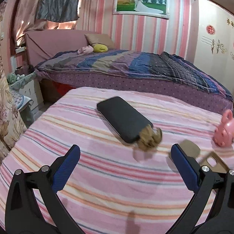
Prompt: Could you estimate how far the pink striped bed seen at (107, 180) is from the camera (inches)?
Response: Roughly 6.5 inches.

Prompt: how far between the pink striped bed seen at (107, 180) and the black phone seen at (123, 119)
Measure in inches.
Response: Roughly 5.7 inches.

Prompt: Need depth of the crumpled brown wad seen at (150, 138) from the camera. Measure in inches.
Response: Roughly 7.5 inches.

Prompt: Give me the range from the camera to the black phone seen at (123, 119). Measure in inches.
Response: Roughly 10.4 inches.

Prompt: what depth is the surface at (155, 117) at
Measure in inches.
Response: Roughly 11.2 inches.

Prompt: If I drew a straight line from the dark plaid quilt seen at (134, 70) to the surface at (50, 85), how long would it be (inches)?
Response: Roughly 35.9 inches.

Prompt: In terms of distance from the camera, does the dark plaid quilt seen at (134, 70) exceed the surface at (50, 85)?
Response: No.

